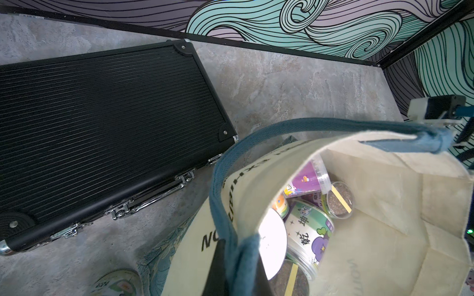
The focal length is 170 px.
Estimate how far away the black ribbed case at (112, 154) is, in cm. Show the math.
Physical size ≈ 22.4 cm
Edge pixels: (98, 52), (122, 217)
Size in pixels = sqrt((122 - 98)^2 + (217 - 52)^2) = 167 px
Depth = focal length * physical size / size in pixels = 170 * 22.4 / 167 = 22.8 cm
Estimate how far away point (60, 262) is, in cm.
21.5
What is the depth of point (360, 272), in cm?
24.5
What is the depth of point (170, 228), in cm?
26.6
